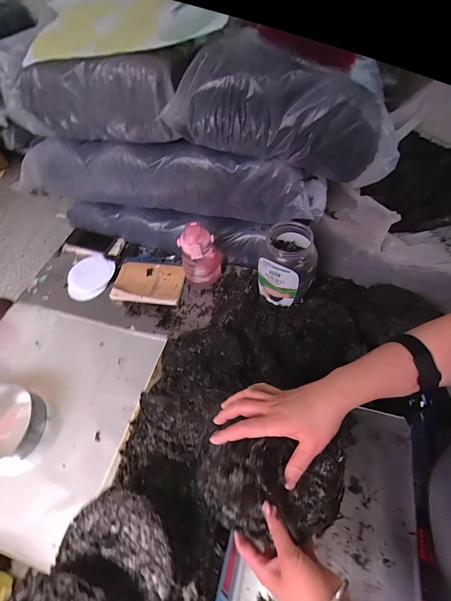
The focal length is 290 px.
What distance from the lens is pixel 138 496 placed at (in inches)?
19.03

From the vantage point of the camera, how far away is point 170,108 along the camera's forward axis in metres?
0.622

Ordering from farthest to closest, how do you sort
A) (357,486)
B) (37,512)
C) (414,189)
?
(414,189)
(37,512)
(357,486)

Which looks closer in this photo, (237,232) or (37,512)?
(37,512)

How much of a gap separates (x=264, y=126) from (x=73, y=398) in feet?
2.457

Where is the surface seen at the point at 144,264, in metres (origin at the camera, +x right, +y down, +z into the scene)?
(-0.258, -0.115, 0.929)

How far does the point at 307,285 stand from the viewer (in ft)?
2.453

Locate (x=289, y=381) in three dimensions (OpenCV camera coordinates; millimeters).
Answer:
(145, 182, 663)

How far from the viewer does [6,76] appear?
71.5 centimetres

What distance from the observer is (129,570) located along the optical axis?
444 millimetres

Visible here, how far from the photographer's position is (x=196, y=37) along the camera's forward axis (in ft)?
2.298

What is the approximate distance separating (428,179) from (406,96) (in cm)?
103.7

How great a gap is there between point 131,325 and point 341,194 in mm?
650

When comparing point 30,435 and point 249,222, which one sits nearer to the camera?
point 30,435

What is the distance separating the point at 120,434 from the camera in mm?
658

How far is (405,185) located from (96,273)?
938mm

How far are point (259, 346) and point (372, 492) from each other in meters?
0.357

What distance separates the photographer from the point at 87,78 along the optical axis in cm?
63.9

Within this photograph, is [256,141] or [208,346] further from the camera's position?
[208,346]

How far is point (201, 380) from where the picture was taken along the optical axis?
2.064 feet

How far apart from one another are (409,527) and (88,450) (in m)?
0.603

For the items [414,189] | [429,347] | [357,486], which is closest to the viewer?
[429,347]

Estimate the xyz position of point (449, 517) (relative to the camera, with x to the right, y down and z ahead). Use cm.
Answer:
(28.4, 27.4, 37.2)
